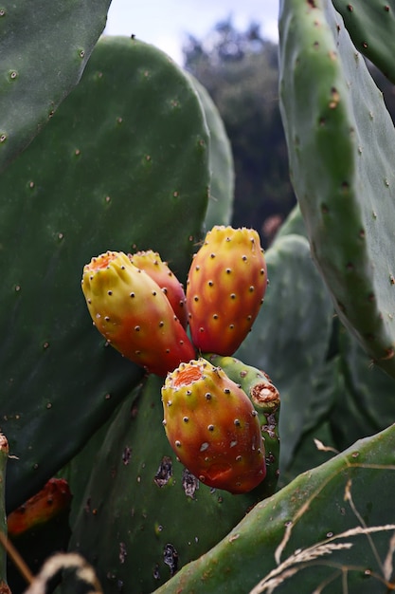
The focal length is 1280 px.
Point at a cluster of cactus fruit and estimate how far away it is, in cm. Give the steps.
Pixel: (170, 353)
Edge pixels: (152, 250), (239, 491)
Size in the image = √((239 − 152)² + (491 − 250)²) = 256 px
Actual size ≈ 13.5 cm
Distance from the camera = focal length × actual size / size in the image = 1280 × 13.5 / 256 = 67.5 cm
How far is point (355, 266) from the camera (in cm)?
55.2
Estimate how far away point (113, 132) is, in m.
0.78
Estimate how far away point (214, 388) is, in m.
0.62
